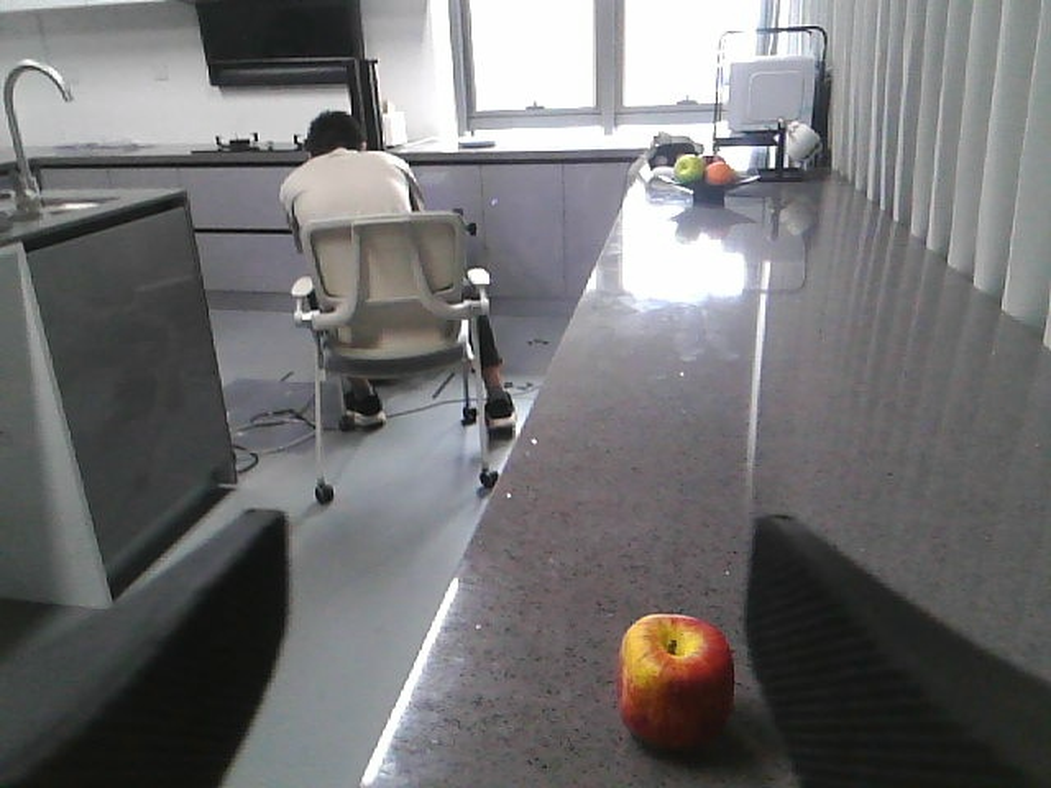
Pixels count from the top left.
Operator: Suppose something hits the dark kitchen island on the side next to the apple. Does the dark kitchen island move left or right in the image?
Robot: left
Operator: Which way should the dark kitchen island be pushed to move it toward the middle of the photo, right or left?
Robot: right
Operator: Scanning the photo from top to bottom, do you reach the apple after the dark kitchen island?
Robot: yes
